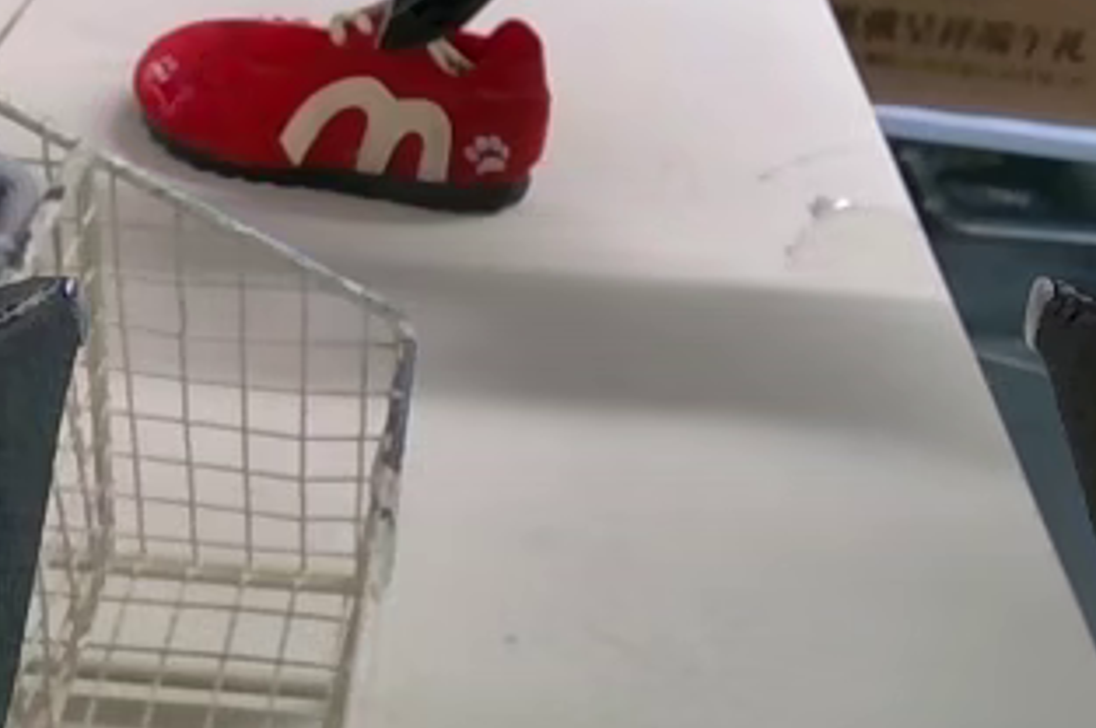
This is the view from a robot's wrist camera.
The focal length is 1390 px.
What's the camera's distance to the small red shoe at [281, 103]?
I'd estimate 47.5 cm.
Teleop here, how wide is the small red shoe at [281, 103] so I can set the jaws?
I'd estimate 6.2 cm.
Determine the length of the small red shoe at [281, 103].
Roughly 14.5 cm.
